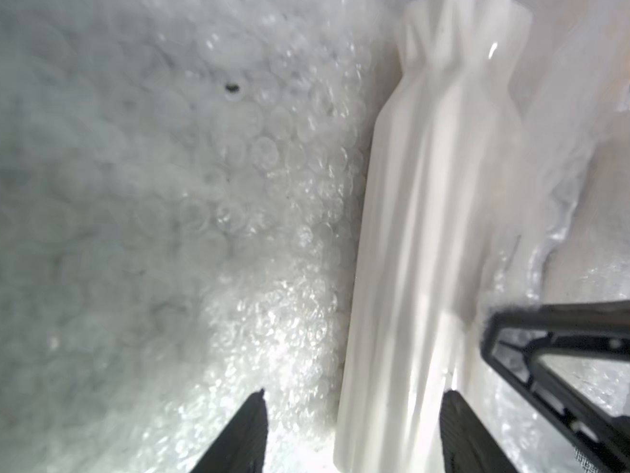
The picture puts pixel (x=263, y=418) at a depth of 9 cm.
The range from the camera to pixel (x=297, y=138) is 12 cm.
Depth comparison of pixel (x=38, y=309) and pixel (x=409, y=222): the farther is pixel (x=409, y=222).
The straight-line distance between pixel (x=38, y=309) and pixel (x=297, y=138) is 9 cm.
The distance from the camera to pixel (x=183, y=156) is 10 cm.
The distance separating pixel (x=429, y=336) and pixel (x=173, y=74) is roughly 11 cm.
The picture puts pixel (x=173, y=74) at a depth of 9 cm.
